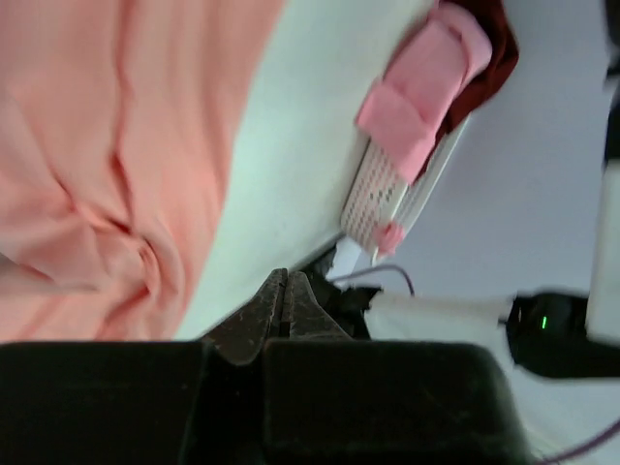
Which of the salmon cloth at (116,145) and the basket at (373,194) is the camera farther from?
The basket.
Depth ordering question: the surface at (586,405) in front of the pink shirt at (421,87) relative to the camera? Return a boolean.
False
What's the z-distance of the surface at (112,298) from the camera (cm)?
Approx. 27.7 cm.
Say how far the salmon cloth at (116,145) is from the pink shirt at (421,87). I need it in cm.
Approx. 38.7 cm.
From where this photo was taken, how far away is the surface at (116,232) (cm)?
Approx. 24.2 cm.
